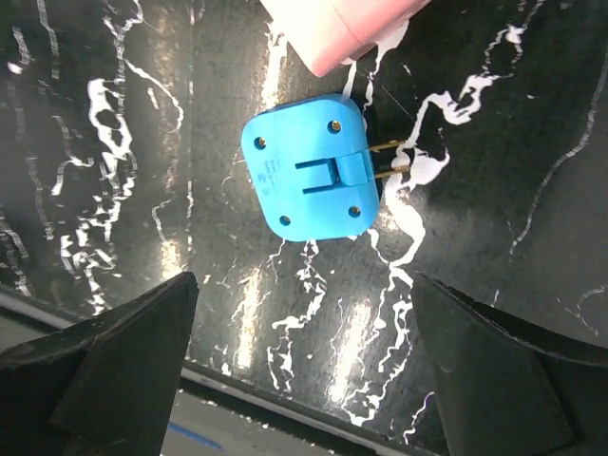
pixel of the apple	Apple not visible.
